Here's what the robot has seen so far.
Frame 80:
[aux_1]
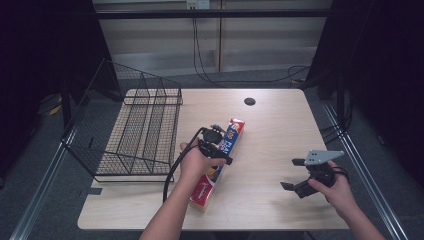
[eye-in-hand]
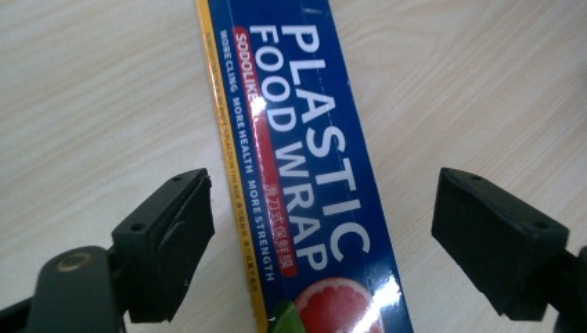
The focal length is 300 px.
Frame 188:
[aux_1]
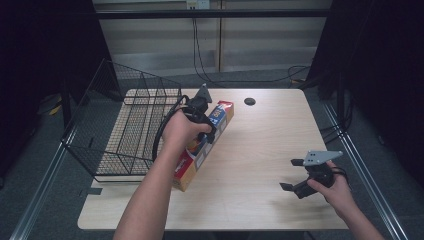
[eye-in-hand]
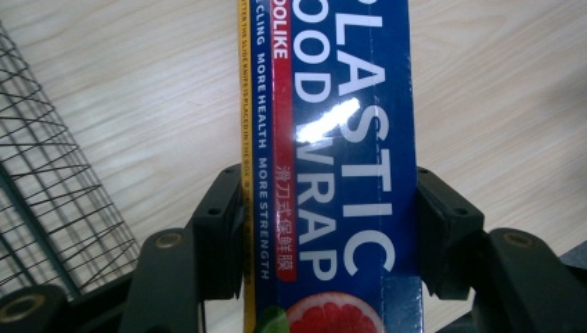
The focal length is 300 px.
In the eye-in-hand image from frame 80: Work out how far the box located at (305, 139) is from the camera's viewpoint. 10.1 cm
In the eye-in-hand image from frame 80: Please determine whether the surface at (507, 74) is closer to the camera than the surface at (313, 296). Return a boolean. false
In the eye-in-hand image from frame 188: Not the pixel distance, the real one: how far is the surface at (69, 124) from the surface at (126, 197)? 6.5 cm
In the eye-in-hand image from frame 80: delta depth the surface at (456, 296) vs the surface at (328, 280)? 6.4 cm
